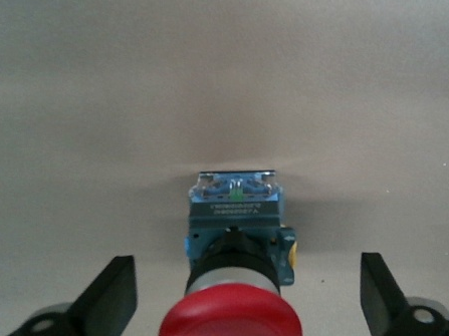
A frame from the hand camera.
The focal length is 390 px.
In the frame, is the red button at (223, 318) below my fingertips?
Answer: Yes.
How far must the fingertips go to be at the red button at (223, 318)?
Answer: Distance is 3 inches.
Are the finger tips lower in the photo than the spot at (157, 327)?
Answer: No.
